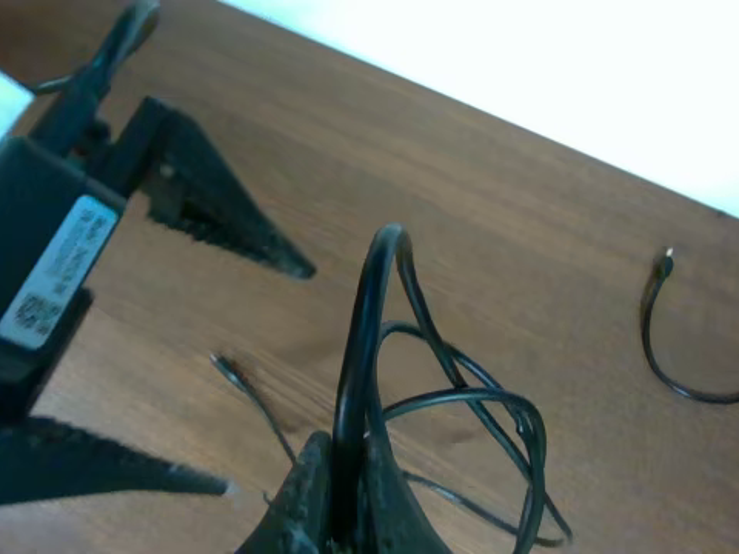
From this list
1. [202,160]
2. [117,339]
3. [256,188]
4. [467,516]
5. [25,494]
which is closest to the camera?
[25,494]

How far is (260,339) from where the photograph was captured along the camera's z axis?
48.8 cm

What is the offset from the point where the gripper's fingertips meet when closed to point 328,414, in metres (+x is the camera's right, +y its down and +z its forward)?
(-0.035, 0.093, 0.368)

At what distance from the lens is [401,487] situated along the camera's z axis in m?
0.071

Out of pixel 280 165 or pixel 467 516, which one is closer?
pixel 467 516

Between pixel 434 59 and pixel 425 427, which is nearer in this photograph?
pixel 425 427

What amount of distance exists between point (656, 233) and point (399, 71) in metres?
0.357

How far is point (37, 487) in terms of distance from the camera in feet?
0.465

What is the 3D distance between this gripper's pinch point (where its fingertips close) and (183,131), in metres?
0.127

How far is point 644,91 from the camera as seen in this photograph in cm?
50.0

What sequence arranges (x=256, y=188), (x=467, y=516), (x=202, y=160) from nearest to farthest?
1. (x=202, y=160)
2. (x=467, y=516)
3. (x=256, y=188)

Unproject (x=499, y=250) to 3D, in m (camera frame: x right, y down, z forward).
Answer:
(0.139, -0.029, 0.542)

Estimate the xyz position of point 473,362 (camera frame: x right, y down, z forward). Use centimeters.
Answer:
(10.1, 8.3, 49.0)

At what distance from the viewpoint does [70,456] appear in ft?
0.492

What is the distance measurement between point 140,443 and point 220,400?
79 mm

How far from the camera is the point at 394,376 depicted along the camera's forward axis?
481mm

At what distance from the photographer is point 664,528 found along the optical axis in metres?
0.442

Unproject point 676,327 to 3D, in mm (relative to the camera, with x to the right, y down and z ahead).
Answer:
(314, 51, 518)

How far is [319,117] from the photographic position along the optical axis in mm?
600

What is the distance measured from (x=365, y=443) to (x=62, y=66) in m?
0.716

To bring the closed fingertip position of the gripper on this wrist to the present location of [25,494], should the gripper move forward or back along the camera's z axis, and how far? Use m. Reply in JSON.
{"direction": "forward", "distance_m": 0.045}

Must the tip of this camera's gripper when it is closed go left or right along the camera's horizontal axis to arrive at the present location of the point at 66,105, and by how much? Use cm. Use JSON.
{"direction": "left", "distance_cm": 8.8}

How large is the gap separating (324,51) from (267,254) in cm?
53.3

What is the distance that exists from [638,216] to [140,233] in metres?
0.548

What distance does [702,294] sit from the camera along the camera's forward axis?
53.4 cm

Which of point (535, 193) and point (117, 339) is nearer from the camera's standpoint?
point (117, 339)

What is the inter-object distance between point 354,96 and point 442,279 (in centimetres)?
26.1
